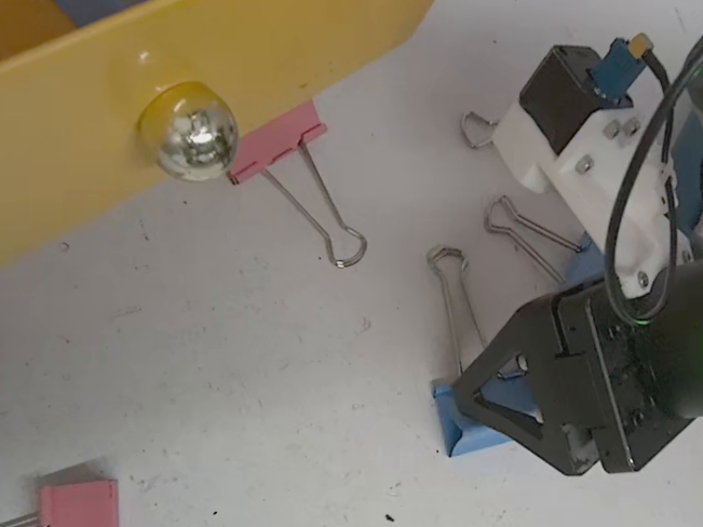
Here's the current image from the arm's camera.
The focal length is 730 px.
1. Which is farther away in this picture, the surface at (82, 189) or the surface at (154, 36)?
The surface at (82, 189)
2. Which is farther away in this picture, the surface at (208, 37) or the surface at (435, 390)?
The surface at (435, 390)
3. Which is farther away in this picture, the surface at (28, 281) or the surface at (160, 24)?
The surface at (28, 281)
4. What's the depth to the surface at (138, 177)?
219 millimetres
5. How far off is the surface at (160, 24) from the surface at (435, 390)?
224 millimetres
